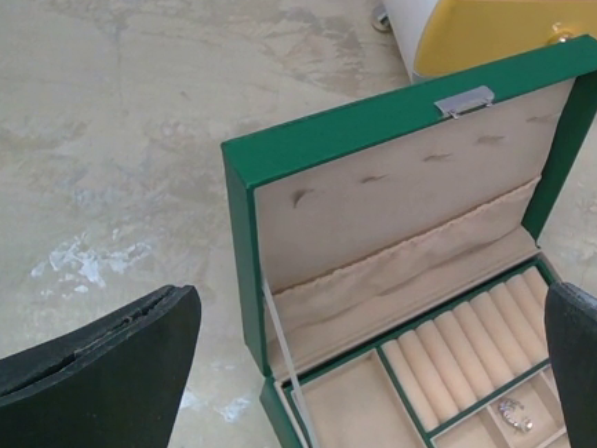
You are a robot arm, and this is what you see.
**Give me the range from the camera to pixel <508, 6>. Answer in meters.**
Roughly 0.391 meters.

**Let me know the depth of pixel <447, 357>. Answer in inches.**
Roughly 15.4 inches.

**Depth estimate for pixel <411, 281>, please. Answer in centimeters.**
Roughly 40.6 centimeters.

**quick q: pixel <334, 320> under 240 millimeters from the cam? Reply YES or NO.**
NO.

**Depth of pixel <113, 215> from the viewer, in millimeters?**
Roughly 475 millimeters.

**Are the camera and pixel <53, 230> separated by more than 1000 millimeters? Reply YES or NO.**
NO.

